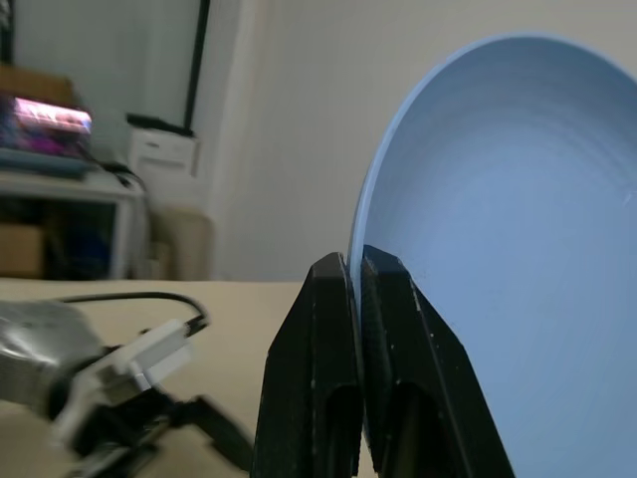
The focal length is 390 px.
Query: Report the depth difference of point column 152, row 383 with respect to point column 570, row 99. I need it in millimetres. Format: JSON
Result: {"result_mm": 89}
Query: please estimate depth for point column 528, row 404
I need it in millimetres. Format: JSON
Result: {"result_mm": 130}
Query: From the camera, how far is point column 556, row 217 in millimetres? Format: JSON
Result: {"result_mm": 143}
Query: Estimate depth: point column 558, row 136. I need it in millimetres. Format: JSON
Result: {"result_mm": 144}
Query: How far is it from point column 22, row 401 over to point column 528, row 404 in millimetres? Format: JSON
Result: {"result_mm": 299}
Query: Depth of point column 22, row 401 from the viewer in millimetres? Format: JSON
Result: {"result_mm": 258}
Query: Now find how far point column 570, row 347 is from point column 570, row 99. I need it in millimetres. Format: JSON
Result: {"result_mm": 89}
Query: What's the distance to point column 570, row 347 from the camera position in millimetres? Format: JSON
Result: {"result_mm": 138}
